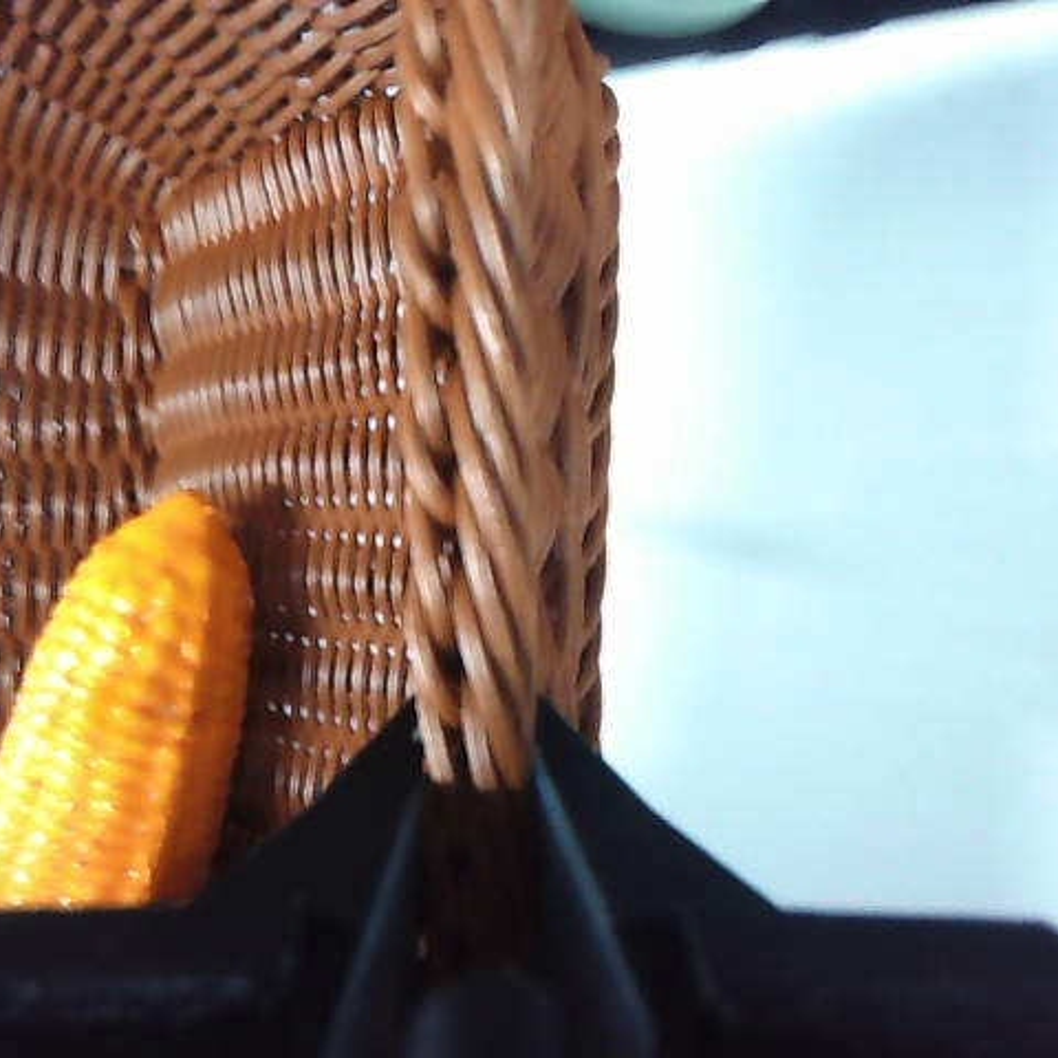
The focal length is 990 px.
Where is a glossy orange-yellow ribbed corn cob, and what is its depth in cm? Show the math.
Location: (102, 799)
Endpoints: (21, 688), (237, 743)
Apparent size = √((237 − 21)² + (743 − 688)²) = 223 px
True size ≈ 4.3 cm
Distance = focal length × true size ÷ apparent size = 990 × 4.3 ÷ 223 = 19.1 cm
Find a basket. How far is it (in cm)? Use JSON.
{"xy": [265, 254], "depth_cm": 22.2}
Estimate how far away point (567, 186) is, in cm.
11.8
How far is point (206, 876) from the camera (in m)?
0.20
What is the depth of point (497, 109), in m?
0.11
